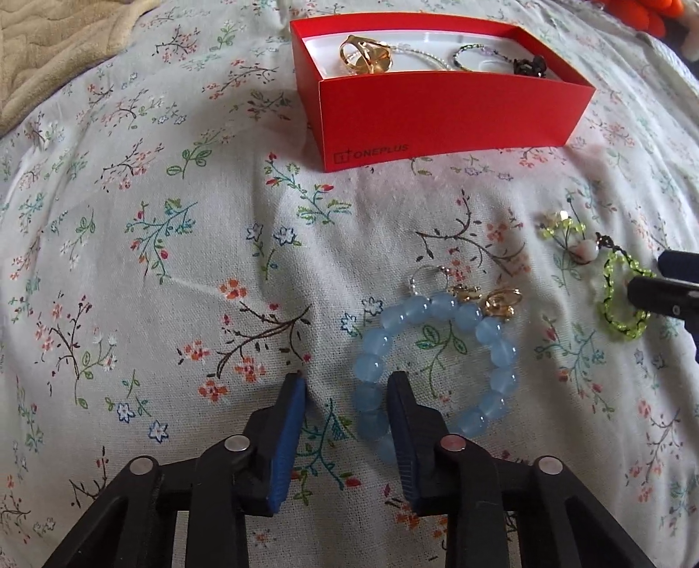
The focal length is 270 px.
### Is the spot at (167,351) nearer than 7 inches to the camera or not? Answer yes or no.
yes

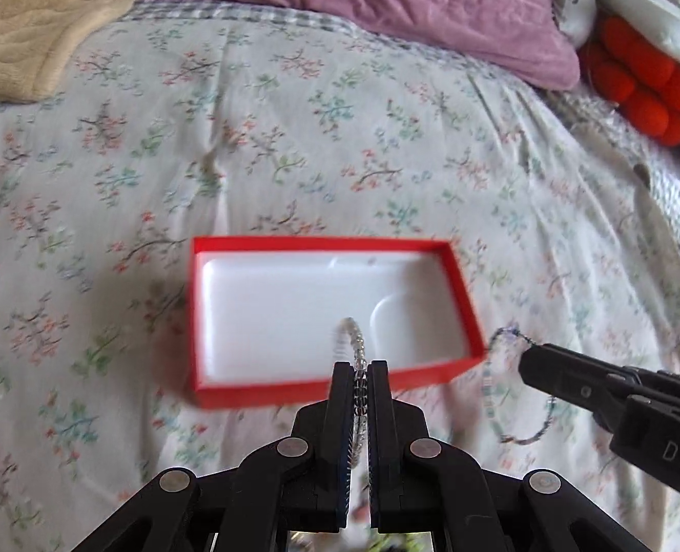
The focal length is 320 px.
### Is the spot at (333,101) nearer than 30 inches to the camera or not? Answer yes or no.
yes

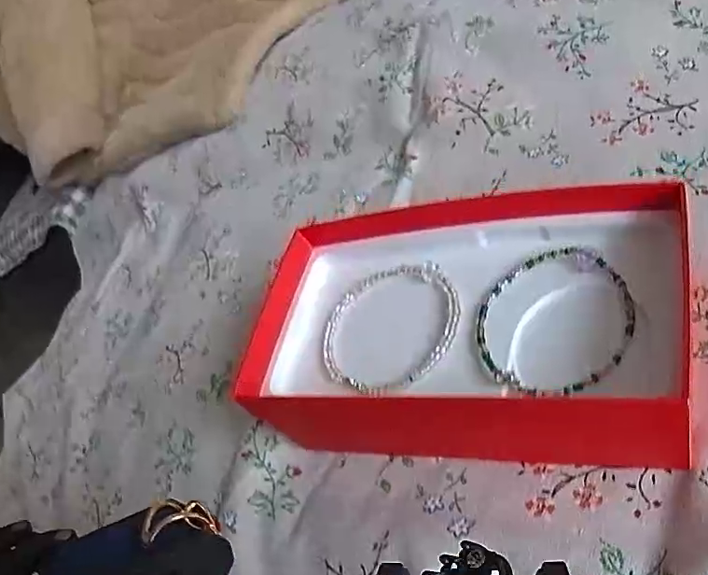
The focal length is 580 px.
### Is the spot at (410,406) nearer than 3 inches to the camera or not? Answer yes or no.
no

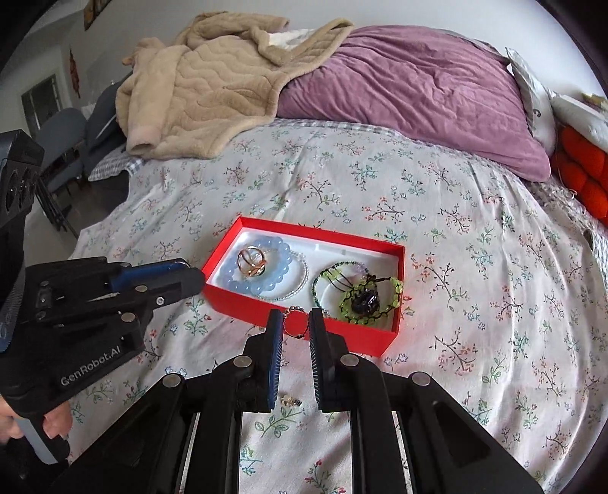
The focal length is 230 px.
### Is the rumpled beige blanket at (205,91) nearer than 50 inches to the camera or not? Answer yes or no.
yes

